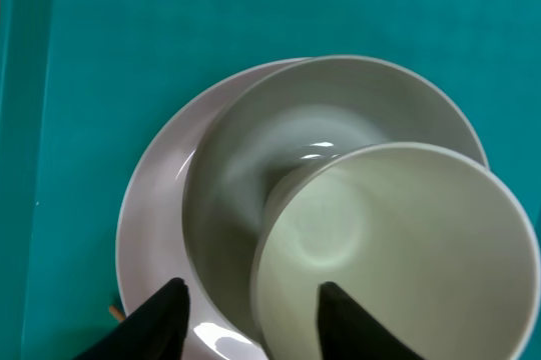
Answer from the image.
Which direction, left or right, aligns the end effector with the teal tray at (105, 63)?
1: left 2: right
1
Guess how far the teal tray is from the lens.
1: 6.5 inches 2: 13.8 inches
1
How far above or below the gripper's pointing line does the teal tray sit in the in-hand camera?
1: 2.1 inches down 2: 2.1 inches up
2
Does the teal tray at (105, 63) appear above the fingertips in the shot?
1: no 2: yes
2
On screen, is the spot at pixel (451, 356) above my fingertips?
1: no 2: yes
1
